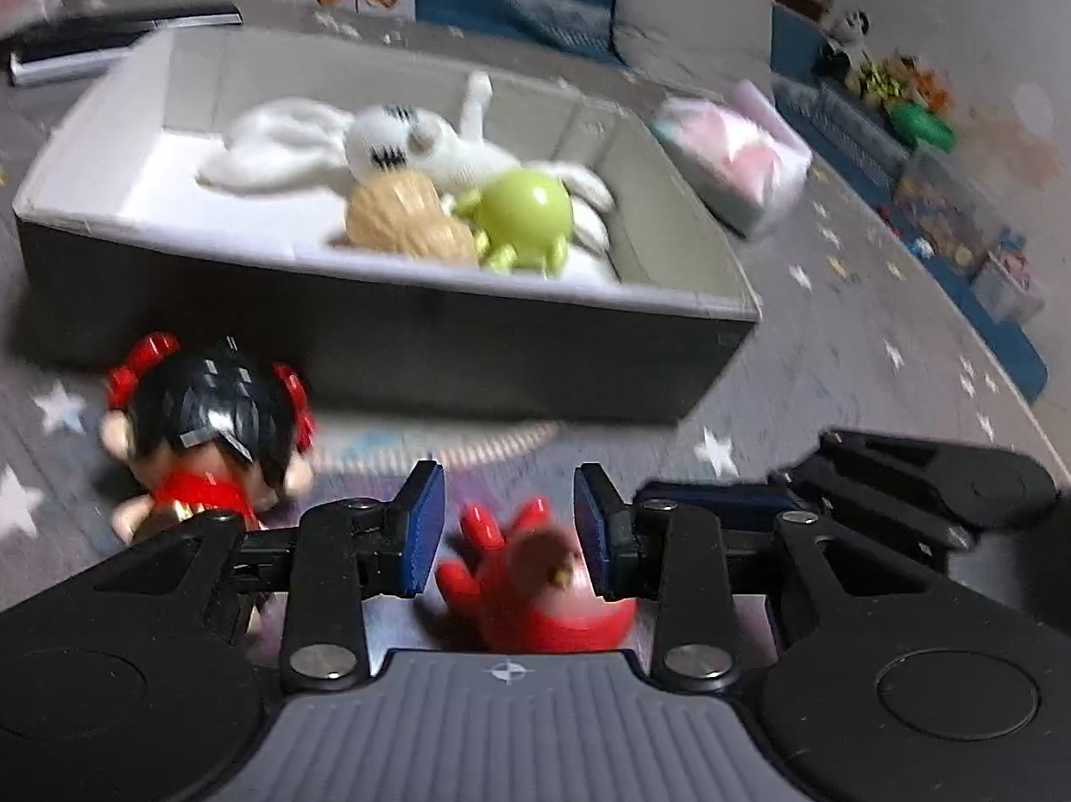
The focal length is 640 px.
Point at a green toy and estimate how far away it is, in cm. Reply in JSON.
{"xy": [525, 217], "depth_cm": 29.9}
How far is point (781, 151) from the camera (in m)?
0.458
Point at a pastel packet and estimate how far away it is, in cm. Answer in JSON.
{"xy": [740, 166], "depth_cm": 45.0}
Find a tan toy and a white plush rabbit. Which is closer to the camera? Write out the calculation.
Tan toy: at (404, 217), depth ≈ 27.3 cm
White plush rabbit: at (404, 140), depth ≈ 30.9 cm
Depths: 27.3 < 30.9
Closer to the camera: tan toy
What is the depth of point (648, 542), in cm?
10.4
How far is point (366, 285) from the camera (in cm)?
19.5
